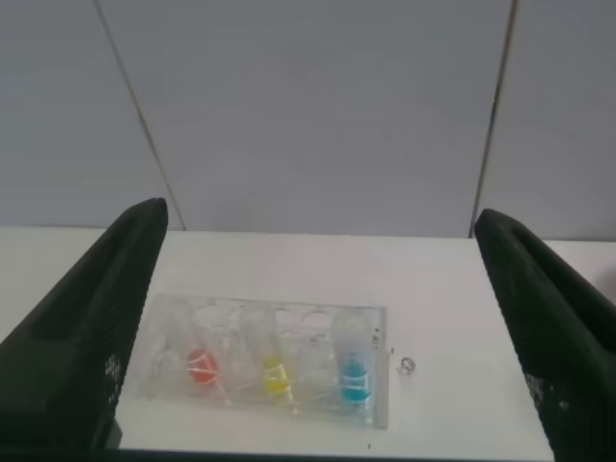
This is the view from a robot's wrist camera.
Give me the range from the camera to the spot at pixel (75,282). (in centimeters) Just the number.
8.3
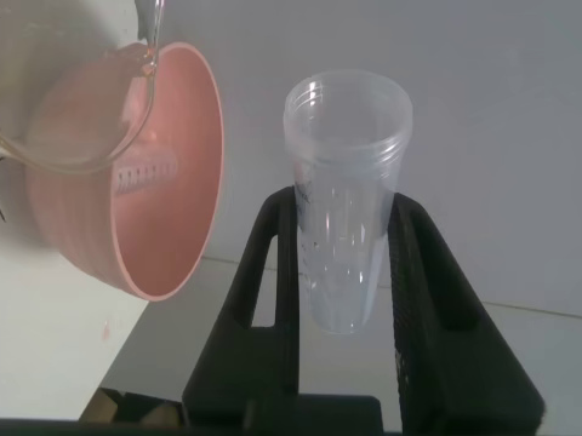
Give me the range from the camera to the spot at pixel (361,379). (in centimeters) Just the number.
56.1
